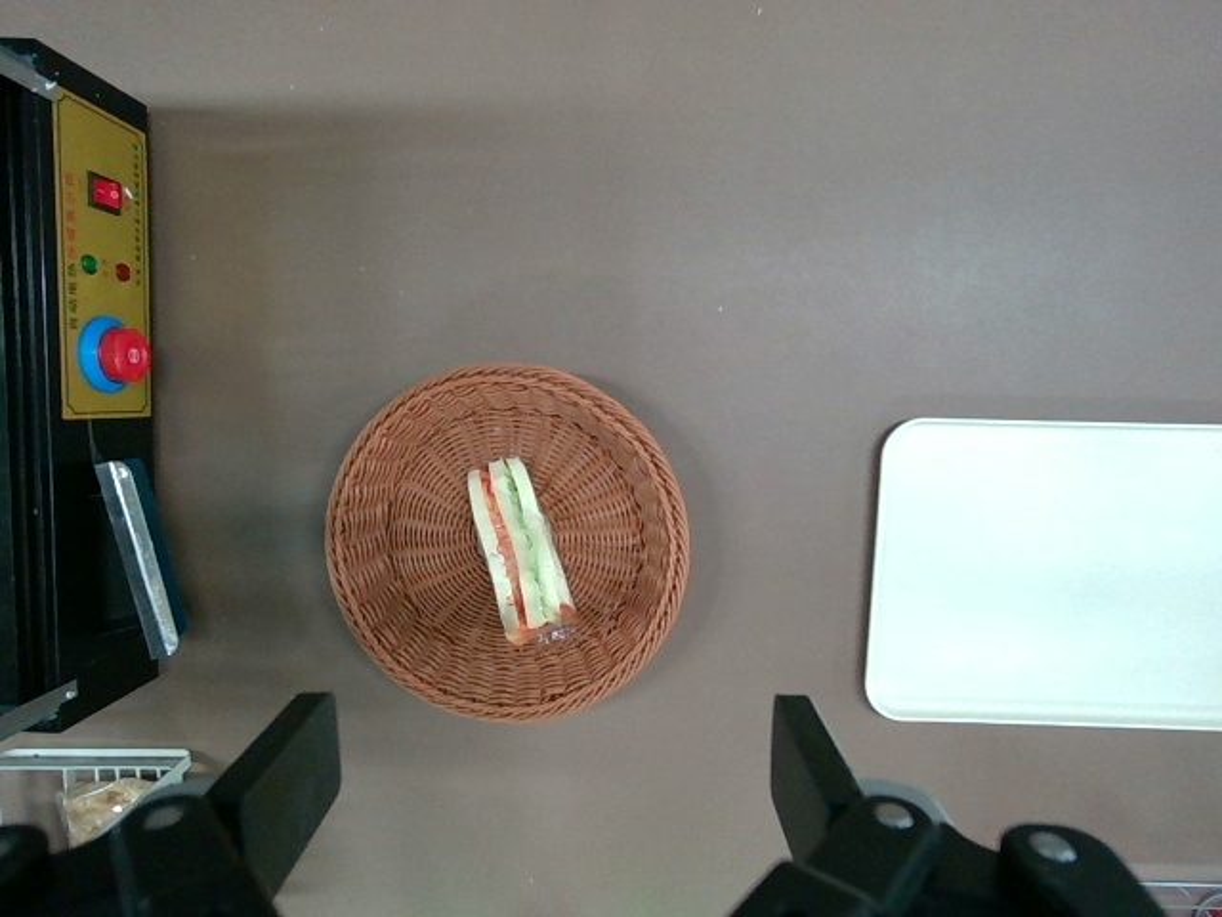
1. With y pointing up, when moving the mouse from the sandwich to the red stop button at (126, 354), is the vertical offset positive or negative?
positive
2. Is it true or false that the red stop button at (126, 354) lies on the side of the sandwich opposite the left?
false
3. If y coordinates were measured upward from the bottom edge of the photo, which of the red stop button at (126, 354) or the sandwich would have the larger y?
the red stop button
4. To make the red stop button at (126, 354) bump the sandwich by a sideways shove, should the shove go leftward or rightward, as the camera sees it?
rightward
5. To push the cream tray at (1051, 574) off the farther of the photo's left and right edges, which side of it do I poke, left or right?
right
